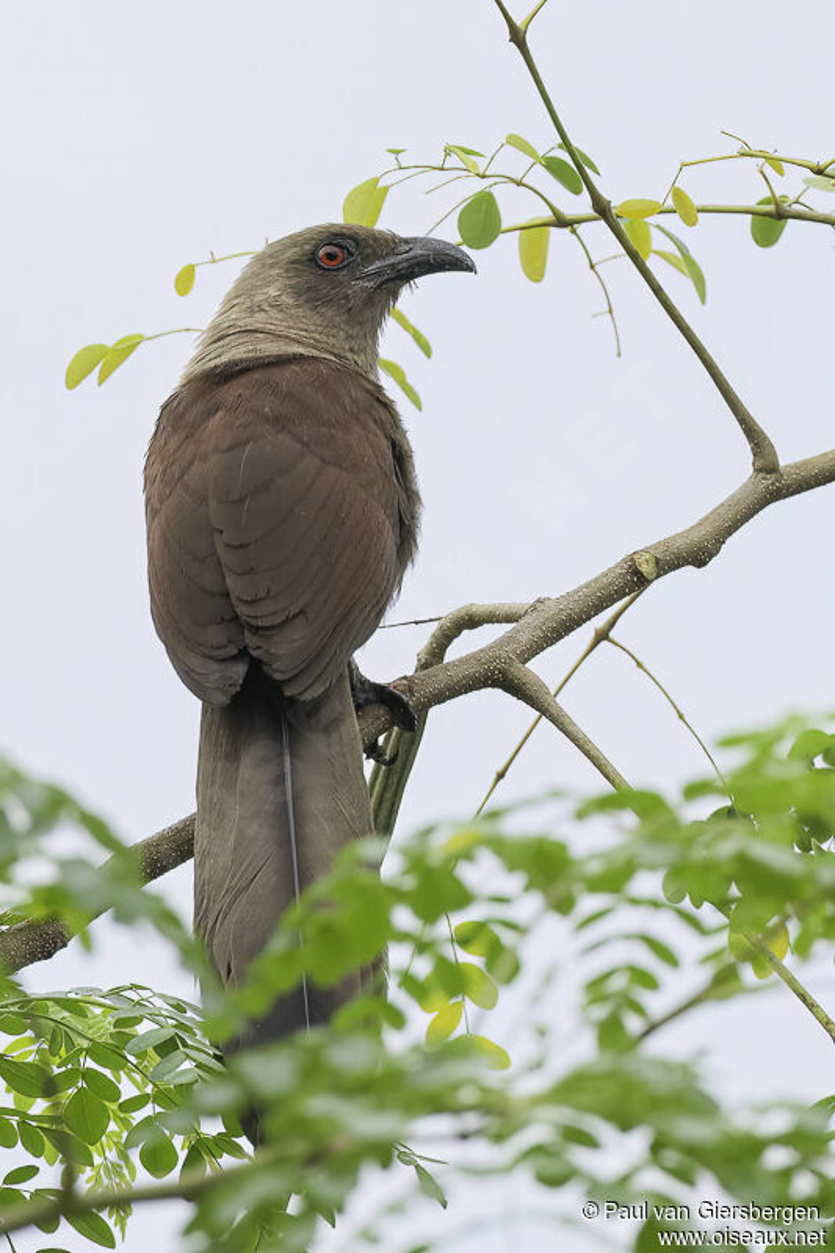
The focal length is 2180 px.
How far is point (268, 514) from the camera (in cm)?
99.2
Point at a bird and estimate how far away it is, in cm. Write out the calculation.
Pixel: (282, 575)
Edge pixels: (245, 1045), (307, 231)
Size in pixels = √((307 - 245)² + (1045 - 231)²) = 816 px
True size ≈ 37.5 cm
Depth = focal length · true size / size in pixels = 2180 · 37.5 / 816 = 100.2 cm
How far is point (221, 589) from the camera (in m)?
0.982
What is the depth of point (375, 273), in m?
1.309
